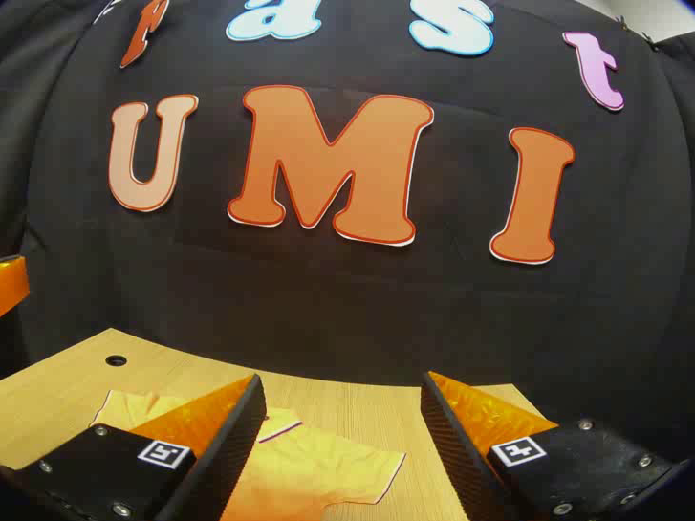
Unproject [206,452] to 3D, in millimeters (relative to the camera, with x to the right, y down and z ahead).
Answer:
(-44, 71, 73)

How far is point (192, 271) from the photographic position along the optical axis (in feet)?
1.951

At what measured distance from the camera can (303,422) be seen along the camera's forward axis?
1.574 ft

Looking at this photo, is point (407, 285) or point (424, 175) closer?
point (424, 175)

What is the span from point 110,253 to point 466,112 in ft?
2.832

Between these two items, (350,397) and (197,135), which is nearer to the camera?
(197,135)

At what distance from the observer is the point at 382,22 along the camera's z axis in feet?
1.443

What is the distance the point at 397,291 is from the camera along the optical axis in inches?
23.06

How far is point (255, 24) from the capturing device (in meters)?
0.446

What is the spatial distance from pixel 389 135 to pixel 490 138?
0.641 ft

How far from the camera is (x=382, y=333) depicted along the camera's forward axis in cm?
61.6

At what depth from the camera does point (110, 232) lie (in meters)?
0.572

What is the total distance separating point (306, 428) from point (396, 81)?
2.364ft

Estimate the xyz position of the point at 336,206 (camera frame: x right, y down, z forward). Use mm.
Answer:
(-18, -110, 539)

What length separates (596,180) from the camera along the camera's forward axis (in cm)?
48.8

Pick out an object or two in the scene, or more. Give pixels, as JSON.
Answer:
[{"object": "wooden table", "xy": [38, 404]}]

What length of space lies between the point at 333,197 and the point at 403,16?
47.8 centimetres
